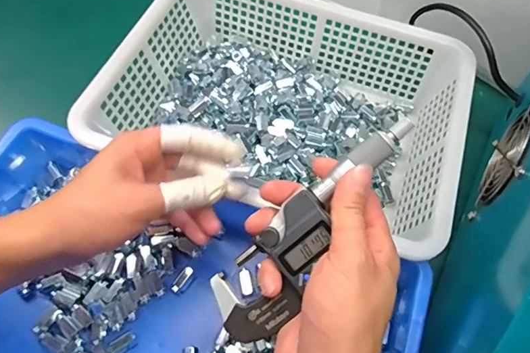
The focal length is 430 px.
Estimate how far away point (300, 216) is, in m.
0.251
